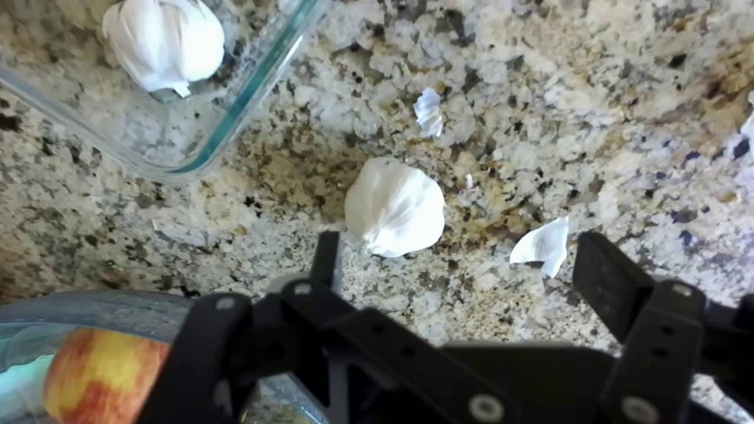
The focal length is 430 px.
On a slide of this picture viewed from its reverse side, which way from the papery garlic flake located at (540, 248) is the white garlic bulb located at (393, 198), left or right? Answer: Right
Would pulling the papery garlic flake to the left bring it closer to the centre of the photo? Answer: Yes
